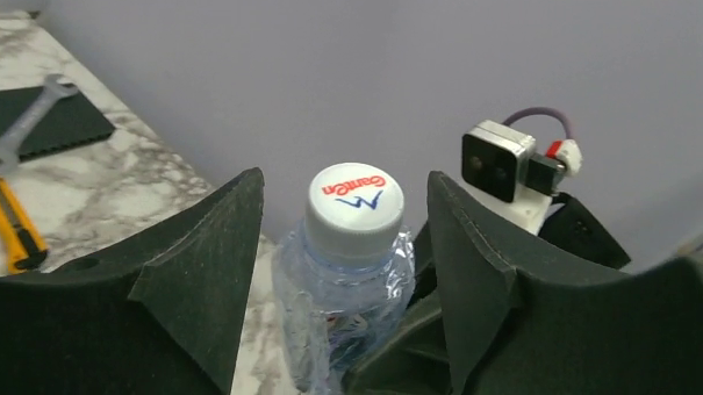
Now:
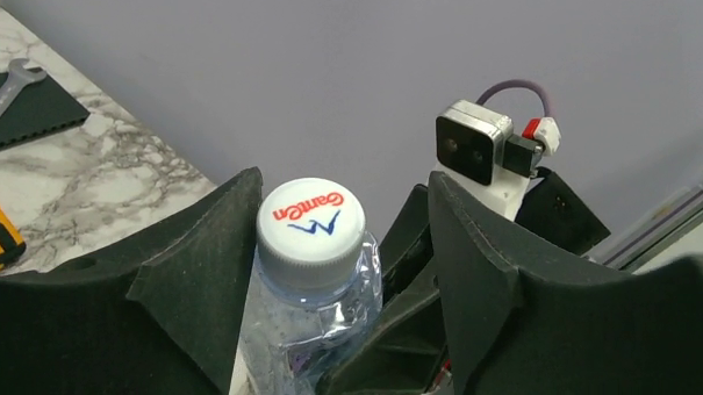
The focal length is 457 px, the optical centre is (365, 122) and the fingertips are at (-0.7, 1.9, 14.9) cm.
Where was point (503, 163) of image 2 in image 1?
[526, 181]
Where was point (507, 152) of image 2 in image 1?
[530, 171]
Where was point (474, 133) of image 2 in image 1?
[499, 150]
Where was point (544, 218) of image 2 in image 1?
[564, 241]
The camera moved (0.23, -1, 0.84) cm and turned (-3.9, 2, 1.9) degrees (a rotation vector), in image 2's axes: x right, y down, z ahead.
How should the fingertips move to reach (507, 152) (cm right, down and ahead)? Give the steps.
Match in image 1: (530, 171)
Lens distortion: small
Without the rotation = (530, 171) rotated by (3.9, -2, -1.9) degrees = (512, 134)
Shift in y = 134 - 152 = -18 px
Pixels from centre = 134 - 122 = 12 px
Depth = (focal length × move down - pixels from centre × move ahead) / shift = (457 × (-1) - 12 × 0.84) / (-18) = (-457 - 10.08) / (-18) = -467.08 / (-18) = 25.9 cm
Right of the camera = (x - centre x) × depth / focal length = (507 - 365) × 25.9 / 457 = 8.0 cm
Down from the camera = (y - centre y) × depth / focal length = (152 - 122) × 25.9 / 457 = 1.7 cm
From the fingertips = (right, down, depth) - fingertips = (8.0, 1.7, 25.9) - (-0.7, 1.9, 14.9) = (8.7, -0.2, 11.0) cm
Would closing now pinch that exact spot? no
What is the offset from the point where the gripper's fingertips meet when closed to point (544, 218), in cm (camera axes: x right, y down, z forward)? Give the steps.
Match in image 1: (564, 241)
Lens distortion: small
Without the rotation = (564, 241) rotated by (3.9, -2, -1.9) degrees = (546, 201)
Shift in y = 201 - 218 = -17 px
Pixels from centre = 201 - 122 = 79 px
Depth = (focal length × move down - pixels from centre × move ahead) / shift = (457 × (-1) - 79 × 0.84) / (-17) = (-457 - 66.36) / (-17) = -523.36 / (-17) = 30.8 cm
Right of the camera = (x - centre x) × depth / focal length = (544 - 365) × 30.8 / 457 = 12.1 cm
Down from the camera = (y - centre y) × depth / focal length = (218 - 122) × 30.8 / 457 = 6.5 cm
From the fingertips = (right, down, depth) - fingertips = (12.1, 6.5, 30.8) - (-0.7, 1.9, 14.9) = (12.8, 4.6, 15.9) cm
Would closing now pinch that exact spot? no
